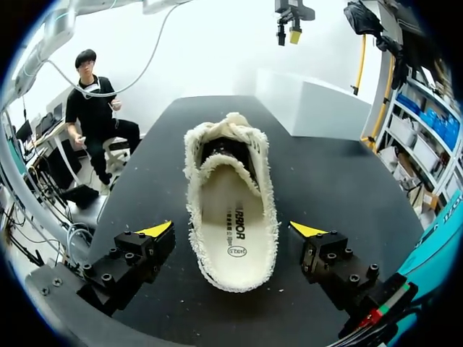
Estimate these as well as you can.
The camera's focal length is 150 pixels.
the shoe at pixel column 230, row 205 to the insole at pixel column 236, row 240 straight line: 1.4 in.
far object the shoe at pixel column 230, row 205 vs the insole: The shoe.
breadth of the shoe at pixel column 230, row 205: 3.0 in.
